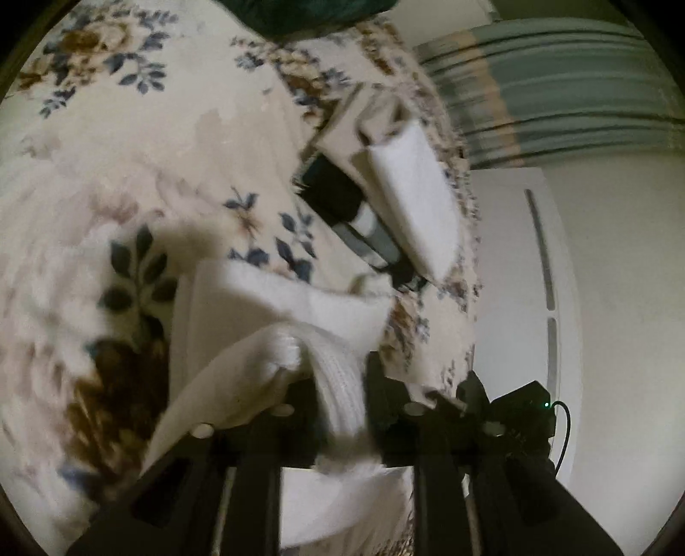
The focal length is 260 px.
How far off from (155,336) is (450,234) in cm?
40.2

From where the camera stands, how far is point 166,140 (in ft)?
0.514

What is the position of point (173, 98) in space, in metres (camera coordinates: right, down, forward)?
(-0.161, -0.177, 0.153)

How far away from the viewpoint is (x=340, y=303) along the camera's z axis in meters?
0.311

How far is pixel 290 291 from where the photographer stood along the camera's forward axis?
0.249m

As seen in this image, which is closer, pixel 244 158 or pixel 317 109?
pixel 244 158

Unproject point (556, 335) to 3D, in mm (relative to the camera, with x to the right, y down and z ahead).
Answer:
(827, 178, 791)

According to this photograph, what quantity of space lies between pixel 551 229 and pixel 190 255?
1388mm

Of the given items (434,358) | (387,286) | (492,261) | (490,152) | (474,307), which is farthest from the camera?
(490,152)

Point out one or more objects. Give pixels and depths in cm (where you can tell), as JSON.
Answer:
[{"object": "white ribbed sock", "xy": [338, 385]}, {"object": "floral bedspread", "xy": [150, 150], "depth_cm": 14.6}]

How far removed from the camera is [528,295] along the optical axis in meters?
0.918

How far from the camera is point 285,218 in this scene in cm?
26.0

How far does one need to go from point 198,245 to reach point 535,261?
1235 mm

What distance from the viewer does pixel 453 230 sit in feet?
1.301

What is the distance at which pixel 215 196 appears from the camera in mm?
200

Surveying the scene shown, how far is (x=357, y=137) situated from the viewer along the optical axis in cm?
26.7

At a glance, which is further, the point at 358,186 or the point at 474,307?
the point at 474,307

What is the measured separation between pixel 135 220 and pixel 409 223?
0.286 meters
